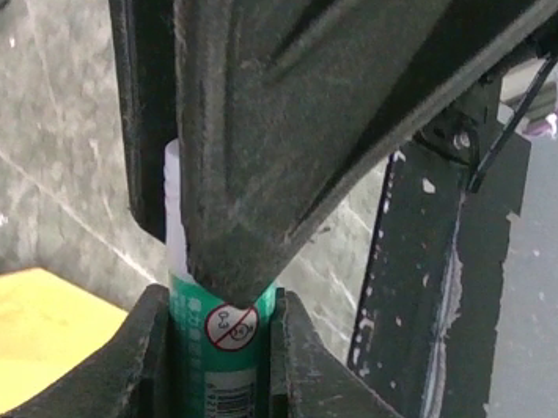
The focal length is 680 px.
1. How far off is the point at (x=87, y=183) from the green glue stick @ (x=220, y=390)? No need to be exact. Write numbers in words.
Two hundred sixty-eight millimetres
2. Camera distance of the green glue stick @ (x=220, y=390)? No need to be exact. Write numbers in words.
One hundred twenty-two millimetres
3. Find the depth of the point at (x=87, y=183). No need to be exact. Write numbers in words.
Three hundred sixty-nine millimetres
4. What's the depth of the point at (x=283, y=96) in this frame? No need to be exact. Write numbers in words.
Ninety-two millimetres
